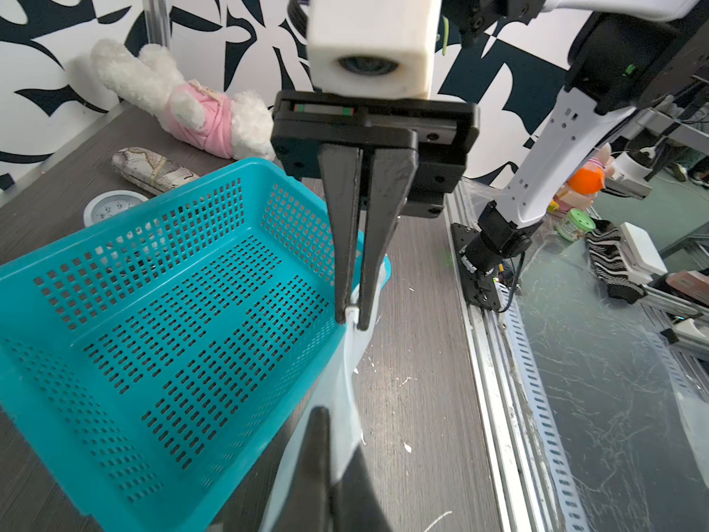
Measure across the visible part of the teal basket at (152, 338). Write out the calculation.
Actual size: about 27.1 cm
Edge pixels: (117, 215), (237, 484)
Apparent size = sqrt((237 - 117)^2 + (484 - 215)^2) = 295 px
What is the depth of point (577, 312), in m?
0.607
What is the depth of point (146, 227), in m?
0.347
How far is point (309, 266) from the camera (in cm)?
46.8
